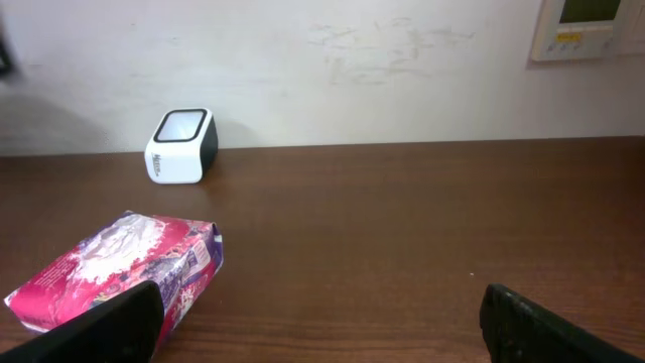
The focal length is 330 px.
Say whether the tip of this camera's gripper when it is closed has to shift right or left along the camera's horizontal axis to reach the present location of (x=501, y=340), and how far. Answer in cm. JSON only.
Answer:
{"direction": "right", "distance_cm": 4.8}

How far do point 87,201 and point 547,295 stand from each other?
60.0cm

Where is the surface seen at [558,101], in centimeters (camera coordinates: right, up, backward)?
(42.2, 13.9, -57.1)

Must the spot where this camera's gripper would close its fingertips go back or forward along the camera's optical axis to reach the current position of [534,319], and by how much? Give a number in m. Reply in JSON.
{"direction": "back", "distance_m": 0.023}

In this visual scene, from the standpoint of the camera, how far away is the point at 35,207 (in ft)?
1.596

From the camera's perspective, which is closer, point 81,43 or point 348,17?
point 348,17

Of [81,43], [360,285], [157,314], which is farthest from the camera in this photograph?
[81,43]

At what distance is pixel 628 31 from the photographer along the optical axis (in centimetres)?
50.3

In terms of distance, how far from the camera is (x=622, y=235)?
363mm

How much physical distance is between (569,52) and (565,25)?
4.7cm

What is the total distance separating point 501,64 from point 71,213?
71.1 cm

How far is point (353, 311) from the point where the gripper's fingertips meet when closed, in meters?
0.219

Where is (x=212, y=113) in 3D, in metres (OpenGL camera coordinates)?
(-0.202, 0.126, -0.614)

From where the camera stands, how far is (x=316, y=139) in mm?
631

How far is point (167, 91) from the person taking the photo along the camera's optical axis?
1.959ft

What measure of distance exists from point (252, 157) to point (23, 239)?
13.30 inches

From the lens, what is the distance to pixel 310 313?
0.295 metres

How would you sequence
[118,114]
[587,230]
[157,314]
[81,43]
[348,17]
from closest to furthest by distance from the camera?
[157,314] < [587,230] < [348,17] < [81,43] < [118,114]

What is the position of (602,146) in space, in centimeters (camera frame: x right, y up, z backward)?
(48.9, 5.8, -56.0)

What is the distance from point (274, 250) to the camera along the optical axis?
1.219 feet

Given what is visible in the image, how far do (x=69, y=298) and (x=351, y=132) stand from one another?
0.484 metres

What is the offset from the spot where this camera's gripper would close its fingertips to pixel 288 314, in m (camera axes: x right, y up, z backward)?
(-0.028, -0.086, -0.200)

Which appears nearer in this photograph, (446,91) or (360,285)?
(360,285)

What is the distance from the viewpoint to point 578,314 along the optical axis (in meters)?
0.278

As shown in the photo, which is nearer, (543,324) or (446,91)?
(543,324)

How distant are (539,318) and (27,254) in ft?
1.685

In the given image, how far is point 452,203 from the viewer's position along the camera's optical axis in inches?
17.16
